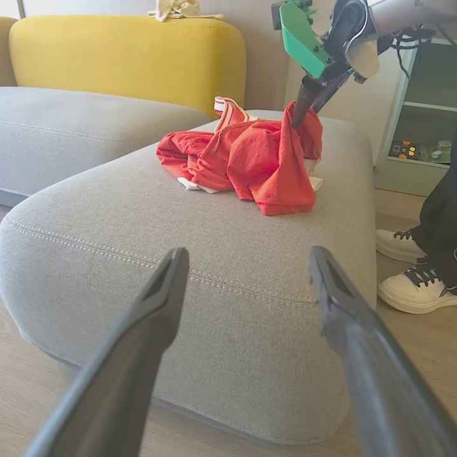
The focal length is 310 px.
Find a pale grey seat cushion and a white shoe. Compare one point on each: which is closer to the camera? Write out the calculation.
Pale grey seat cushion: pixel (249, 373), depth: about 36.1 cm
White shoe: pixel (413, 292), depth: about 83.8 cm
Depths: 36.1 < 83.8
Closer: pale grey seat cushion
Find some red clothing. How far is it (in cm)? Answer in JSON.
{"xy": [249, 157], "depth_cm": 45.2}
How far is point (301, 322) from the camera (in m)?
0.338
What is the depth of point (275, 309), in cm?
34.1
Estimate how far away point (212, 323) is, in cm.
35.5
